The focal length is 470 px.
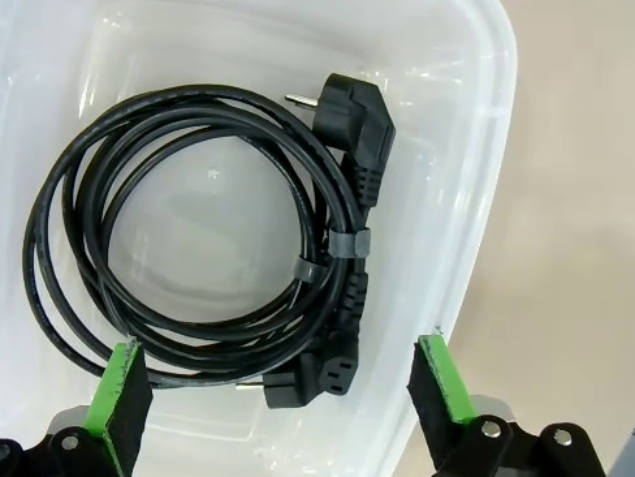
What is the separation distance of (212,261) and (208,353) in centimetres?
5.4

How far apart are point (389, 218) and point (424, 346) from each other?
114mm

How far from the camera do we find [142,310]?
9.51 inches

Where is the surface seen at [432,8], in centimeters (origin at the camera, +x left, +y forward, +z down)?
(-4.7, 17.0, -9.2)

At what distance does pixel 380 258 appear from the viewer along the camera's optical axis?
246mm

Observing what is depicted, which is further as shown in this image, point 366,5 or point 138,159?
point 138,159

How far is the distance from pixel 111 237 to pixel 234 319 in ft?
0.286

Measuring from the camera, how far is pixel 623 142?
12.06 inches

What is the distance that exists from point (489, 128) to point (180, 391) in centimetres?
24.3

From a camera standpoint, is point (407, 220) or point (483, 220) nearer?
point (483, 220)

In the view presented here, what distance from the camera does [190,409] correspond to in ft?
0.966

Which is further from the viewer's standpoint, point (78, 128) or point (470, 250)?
point (78, 128)

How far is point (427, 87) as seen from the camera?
22.3 centimetres

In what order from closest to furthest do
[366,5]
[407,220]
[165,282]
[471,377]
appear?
[366,5] < [407,220] < [165,282] < [471,377]

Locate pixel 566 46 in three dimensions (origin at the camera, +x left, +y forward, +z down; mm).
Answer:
(-176, 280, -135)

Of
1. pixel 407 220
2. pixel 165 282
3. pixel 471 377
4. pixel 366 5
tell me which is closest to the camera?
pixel 366 5

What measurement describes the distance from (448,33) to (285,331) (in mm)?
170

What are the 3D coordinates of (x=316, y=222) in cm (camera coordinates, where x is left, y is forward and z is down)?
(0.0, 26.0, -0.9)

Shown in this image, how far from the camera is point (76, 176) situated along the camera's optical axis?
9.03 inches

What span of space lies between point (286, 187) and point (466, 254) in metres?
0.119

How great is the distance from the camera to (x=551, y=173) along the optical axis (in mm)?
302

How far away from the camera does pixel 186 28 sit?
231mm

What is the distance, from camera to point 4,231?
19.6 cm
